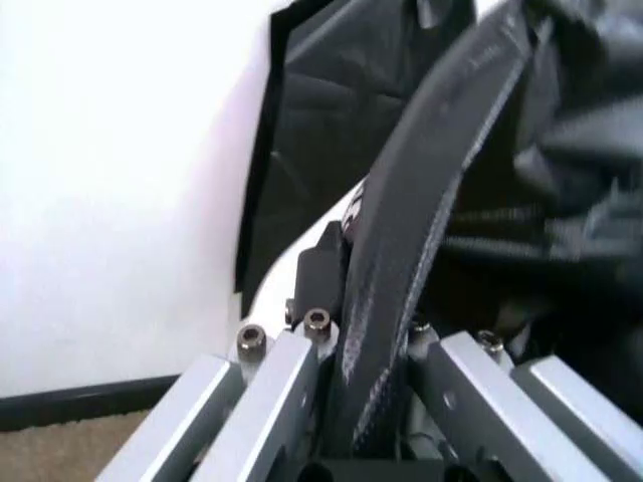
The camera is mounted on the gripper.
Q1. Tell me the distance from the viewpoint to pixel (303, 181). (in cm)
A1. 36.8 cm

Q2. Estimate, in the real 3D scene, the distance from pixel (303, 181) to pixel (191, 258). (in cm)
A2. 16.4 cm

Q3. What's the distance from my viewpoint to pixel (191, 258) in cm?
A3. 40.9 cm

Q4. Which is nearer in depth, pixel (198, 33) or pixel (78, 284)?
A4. Pixel (198, 33)

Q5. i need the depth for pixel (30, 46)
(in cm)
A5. 25.3 cm

